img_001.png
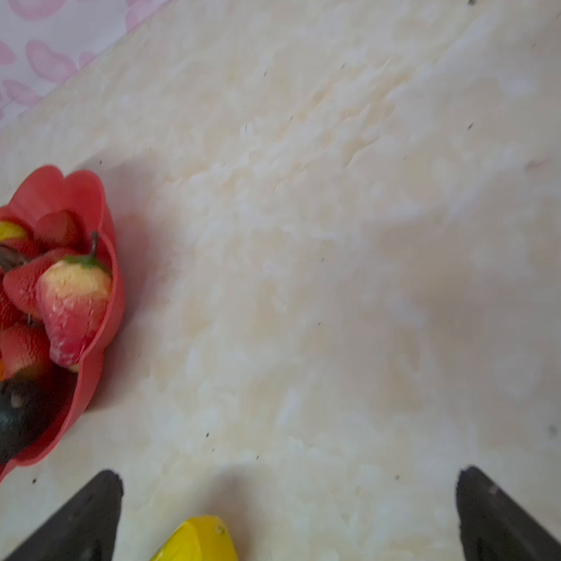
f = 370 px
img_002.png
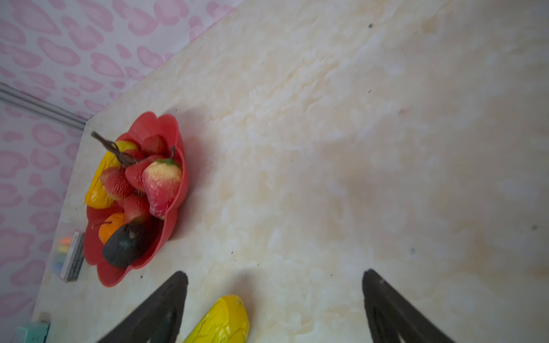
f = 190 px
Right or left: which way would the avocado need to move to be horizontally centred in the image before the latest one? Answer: right
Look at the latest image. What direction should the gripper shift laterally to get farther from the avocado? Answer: right
